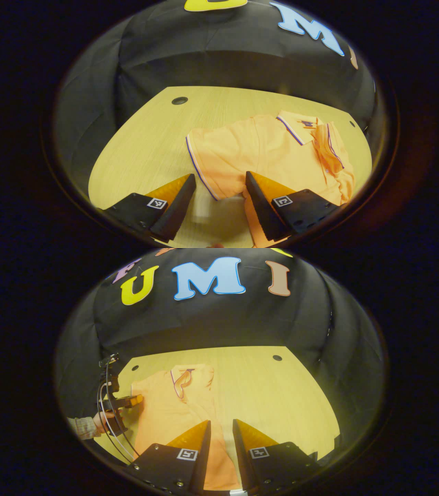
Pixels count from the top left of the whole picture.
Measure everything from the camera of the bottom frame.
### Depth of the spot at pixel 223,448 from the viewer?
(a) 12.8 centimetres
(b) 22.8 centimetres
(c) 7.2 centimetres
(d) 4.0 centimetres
b

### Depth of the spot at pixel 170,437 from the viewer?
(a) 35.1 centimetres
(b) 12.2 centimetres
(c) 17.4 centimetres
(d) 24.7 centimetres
d

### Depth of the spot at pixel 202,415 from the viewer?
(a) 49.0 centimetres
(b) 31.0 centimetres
b

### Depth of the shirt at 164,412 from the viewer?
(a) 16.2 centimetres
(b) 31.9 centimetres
b

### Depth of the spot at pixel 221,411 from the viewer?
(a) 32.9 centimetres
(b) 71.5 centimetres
a

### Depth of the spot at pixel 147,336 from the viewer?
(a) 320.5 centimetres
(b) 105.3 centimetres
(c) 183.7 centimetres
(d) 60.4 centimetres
d

